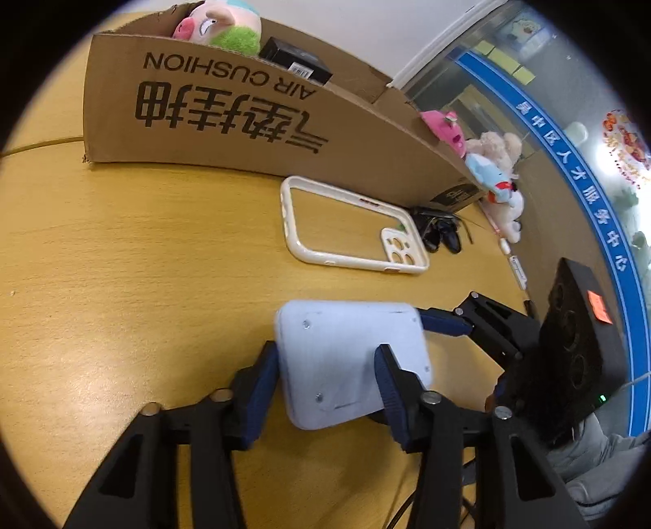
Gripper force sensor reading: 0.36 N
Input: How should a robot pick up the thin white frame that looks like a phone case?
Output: Grip its rim gently, without bending it.
Input: What's the as-the-crow-flies distance from pixel (360, 252) to the table seen at (123, 252)?
Output: Approx. 6.5 inches
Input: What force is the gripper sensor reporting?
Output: 0.36 N
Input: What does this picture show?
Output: A wrist or gripper camera looks down past black jaws at a white rounded object on a wooden table, with a phone-case-like frame and a cardboard box nearby.
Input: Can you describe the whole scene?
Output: Black gripper jaws reach over a yellowish wooden table towards a white rounded rectangular object, with a clear-centred white frame resembling a phone case beyond it. An open cardboard box with dark printing holds a plush toy and a small black box, and more soft toys sit beside it. On the right are a black device with an orange sticker, part of a person in grey clothing, and a curved blue strip with white Chinese characters.
Input: Compare pixel (523, 276) with the table seen at (123, 252): which one is closer to the camera?
Output: The table seen at (123, 252)
